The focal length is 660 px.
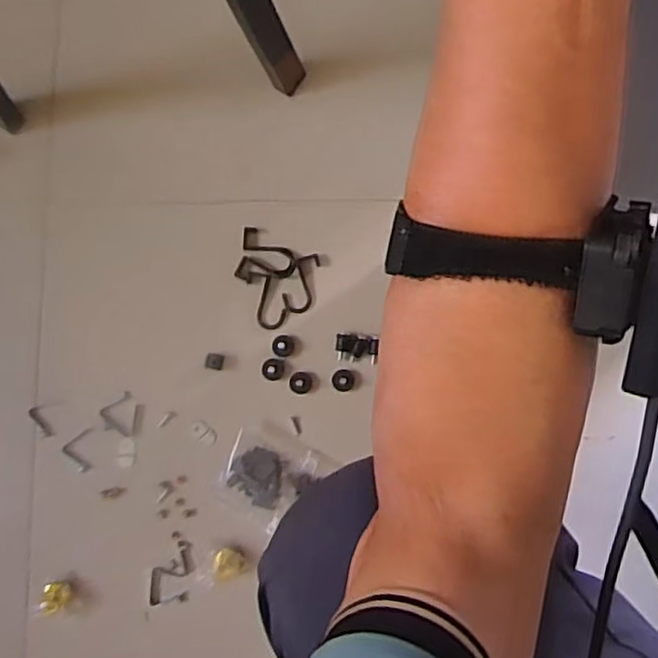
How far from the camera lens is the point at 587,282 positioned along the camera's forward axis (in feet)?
0.687

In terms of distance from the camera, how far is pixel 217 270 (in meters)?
0.642

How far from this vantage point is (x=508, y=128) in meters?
0.204

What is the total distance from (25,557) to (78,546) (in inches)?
2.06

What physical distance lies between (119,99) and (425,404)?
1.837ft

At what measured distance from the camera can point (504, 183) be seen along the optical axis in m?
0.209

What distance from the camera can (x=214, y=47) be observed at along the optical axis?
66.0 cm

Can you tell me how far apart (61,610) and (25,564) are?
59 millimetres

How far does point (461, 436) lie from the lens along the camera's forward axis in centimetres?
23.7

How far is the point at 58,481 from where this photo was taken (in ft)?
2.110

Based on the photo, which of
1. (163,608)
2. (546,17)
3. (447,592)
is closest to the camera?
(546,17)

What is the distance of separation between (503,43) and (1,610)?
2.141ft

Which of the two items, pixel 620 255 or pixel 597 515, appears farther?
pixel 597 515

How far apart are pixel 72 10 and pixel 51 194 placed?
18.7 centimetres

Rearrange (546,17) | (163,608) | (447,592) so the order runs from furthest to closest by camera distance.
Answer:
(163,608) → (447,592) → (546,17)

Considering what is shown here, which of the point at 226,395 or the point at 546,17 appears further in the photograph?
the point at 226,395

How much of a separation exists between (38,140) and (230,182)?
0.201 m

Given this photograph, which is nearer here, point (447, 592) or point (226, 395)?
point (447, 592)

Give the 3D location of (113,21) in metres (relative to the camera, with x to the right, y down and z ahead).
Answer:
(-0.216, -0.308, 0.665)

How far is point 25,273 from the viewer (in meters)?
0.660

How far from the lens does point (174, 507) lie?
62.7 centimetres

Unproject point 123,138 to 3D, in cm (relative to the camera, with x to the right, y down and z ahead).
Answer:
(-20.6, -19.1, 66.6)

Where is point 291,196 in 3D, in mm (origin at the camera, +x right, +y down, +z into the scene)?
(-37, -129, 646)
